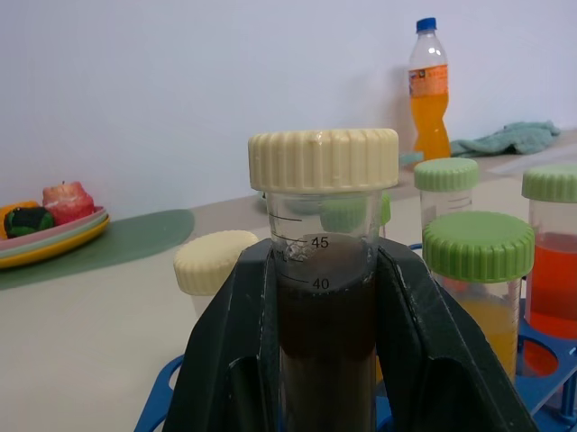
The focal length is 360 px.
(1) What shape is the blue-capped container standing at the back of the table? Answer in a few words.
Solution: Tall bottle with a narrow neck
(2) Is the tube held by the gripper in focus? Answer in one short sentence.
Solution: Yes, it is sharp enough that the numbers printed on it can be read.
(3) depth check: the dark tube near column 326, row 297 beyond the surface at column 37, row 238? Yes or no?
Solution: No.
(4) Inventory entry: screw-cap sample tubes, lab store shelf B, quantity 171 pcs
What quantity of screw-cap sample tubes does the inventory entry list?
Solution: 171 pcs
(5) Range to the surface at column 412, row 112?
Solution: About 0.604 m.
(6) Estimate the distance that separates the dark tube near column 326, row 297 and the surface at column 412, row 112.
Solution: About 0.597 m.
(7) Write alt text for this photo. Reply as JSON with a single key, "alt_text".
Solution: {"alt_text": "A black gripper holds a clear tube of dark liquid with a cream lid above a blue rack of other capped tubes on a table."}
